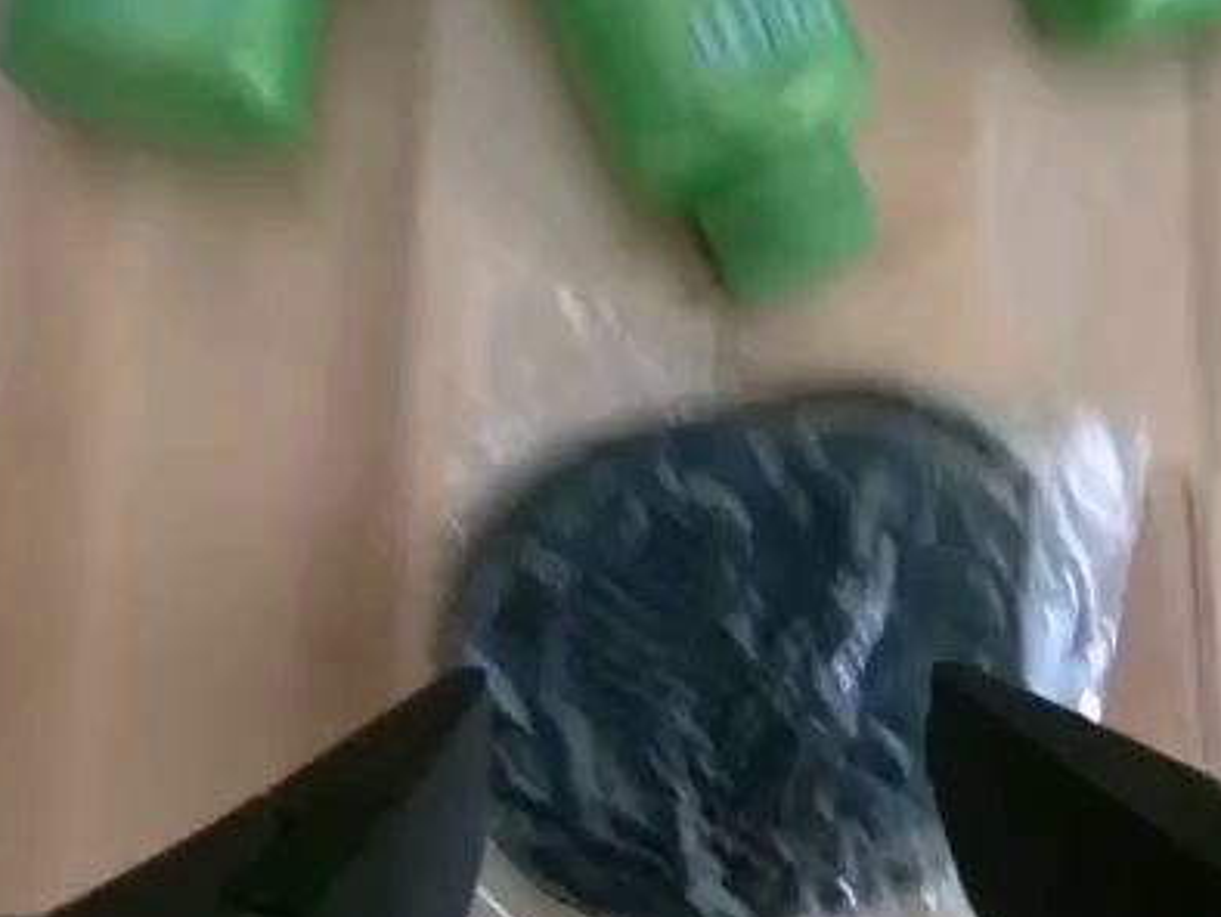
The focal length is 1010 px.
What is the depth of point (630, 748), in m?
0.133
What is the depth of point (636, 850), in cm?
13.2
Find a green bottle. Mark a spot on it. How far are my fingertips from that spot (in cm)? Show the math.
Where the fingertips would meet: pixel (727, 699), depth ≈ 10.9 cm
Green bottle: pixel (717, 57), depth ≈ 12.9 cm
Forward = object depth − fingertip depth = 12.9 − 10.9 = 2.0 cm
Right of the fingertips ≈ 0.1 cm
Down from the fingertips ≈ -7.9 cm
Total distance = √(forward² + right² + down²) = √(2.0² + 0.1² + (-7.9)²) = 8.1 cm
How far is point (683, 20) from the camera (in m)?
0.128
